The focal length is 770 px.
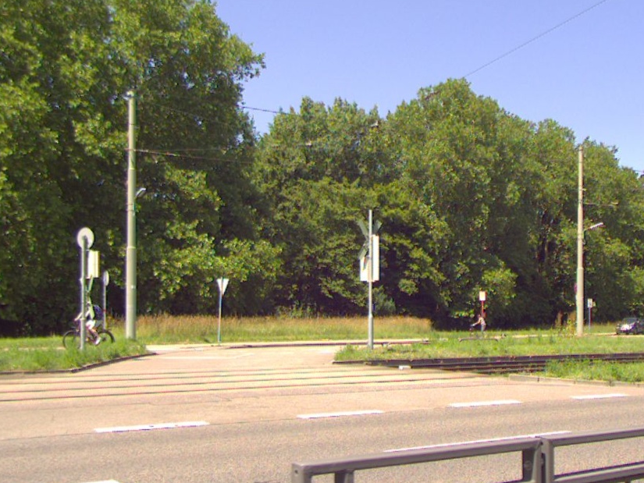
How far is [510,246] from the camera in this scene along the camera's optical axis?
71783 mm

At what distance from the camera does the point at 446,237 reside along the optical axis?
2743 inches

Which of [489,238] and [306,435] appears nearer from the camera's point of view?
[306,435]

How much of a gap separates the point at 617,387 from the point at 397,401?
213 inches

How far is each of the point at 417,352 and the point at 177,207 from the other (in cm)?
2526

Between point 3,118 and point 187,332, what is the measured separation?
12.4 m

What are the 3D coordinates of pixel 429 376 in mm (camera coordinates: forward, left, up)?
(16260, -2313, -2782)

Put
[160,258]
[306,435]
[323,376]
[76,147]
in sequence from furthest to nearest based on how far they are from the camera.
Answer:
[76,147] > [160,258] > [323,376] > [306,435]

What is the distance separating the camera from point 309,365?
62.1ft

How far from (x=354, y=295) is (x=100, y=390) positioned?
152 feet

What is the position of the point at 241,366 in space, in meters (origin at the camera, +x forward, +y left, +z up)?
(18.65, 1.94, -2.93)

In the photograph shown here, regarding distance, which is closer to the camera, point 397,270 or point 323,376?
point 323,376

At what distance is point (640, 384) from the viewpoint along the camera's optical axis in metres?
15.8

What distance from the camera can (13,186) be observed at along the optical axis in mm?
36361

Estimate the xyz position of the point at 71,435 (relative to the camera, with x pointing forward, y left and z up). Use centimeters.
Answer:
(918, 300, -224)

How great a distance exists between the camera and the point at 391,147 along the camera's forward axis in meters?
71.5

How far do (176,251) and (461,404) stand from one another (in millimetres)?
30796

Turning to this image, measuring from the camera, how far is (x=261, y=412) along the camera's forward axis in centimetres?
1103

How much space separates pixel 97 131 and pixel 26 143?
4170 millimetres

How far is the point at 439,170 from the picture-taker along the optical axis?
64.2 metres

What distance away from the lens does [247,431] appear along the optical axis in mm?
9264

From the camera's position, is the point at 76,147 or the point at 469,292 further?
the point at 469,292

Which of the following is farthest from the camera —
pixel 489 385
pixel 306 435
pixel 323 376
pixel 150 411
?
pixel 323 376
